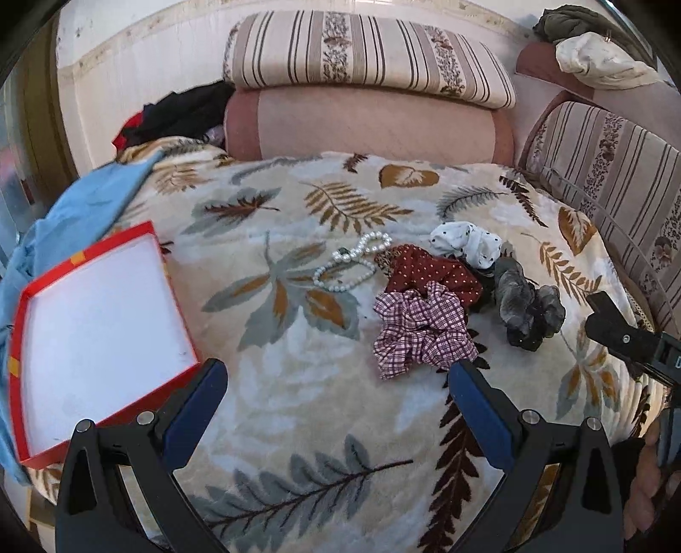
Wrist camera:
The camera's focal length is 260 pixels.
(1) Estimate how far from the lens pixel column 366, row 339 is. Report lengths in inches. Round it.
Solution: 9 inches
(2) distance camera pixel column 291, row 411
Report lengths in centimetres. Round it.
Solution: 18 centimetres
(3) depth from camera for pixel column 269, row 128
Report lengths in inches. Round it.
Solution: 21 inches
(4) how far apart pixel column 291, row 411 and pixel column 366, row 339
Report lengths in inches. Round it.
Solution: 4 inches
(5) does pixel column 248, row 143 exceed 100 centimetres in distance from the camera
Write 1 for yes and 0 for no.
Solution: 0
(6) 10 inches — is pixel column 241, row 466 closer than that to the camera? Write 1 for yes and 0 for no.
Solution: 1
